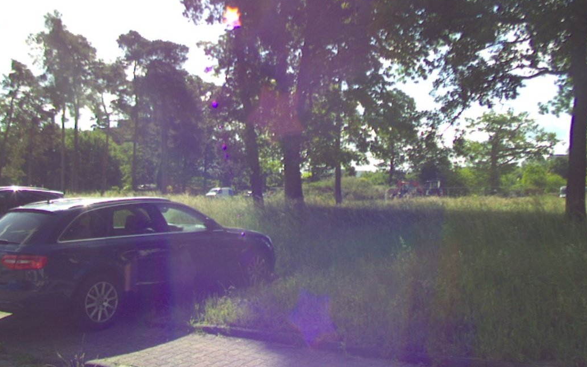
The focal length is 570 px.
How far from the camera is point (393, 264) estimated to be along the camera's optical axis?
8.31m

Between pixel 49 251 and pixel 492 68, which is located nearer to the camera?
pixel 49 251

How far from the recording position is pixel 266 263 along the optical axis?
849 cm

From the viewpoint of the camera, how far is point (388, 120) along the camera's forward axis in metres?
31.9

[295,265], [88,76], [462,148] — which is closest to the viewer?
[295,265]

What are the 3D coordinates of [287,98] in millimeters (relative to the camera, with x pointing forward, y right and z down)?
(31939, -418, -4589)

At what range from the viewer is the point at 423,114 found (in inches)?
913

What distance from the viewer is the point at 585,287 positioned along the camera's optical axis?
598cm

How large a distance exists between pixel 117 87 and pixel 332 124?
44.2 meters

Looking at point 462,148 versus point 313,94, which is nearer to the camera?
point 462,148

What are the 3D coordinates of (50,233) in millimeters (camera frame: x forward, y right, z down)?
(5770, -2568, 511)

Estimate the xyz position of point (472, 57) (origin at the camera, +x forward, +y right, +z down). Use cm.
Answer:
(1651, 491, -339)

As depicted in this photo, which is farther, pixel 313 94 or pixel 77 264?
pixel 313 94

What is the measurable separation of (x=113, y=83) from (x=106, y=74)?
122 inches

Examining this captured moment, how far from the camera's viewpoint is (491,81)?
21701 millimetres

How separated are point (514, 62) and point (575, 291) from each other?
18.1 m

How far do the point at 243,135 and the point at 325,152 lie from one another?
1021 cm

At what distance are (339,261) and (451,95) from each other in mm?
13992

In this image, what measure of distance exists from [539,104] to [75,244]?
49.6 m

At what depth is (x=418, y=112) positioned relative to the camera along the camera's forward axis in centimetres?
2321

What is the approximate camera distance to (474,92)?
21208mm

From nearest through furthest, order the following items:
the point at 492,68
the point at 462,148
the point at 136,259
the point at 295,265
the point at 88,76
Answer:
the point at 136,259 < the point at 295,265 < the point at 462,148 < the point at 492,68 < the point at 88,76

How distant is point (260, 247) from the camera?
864 cm
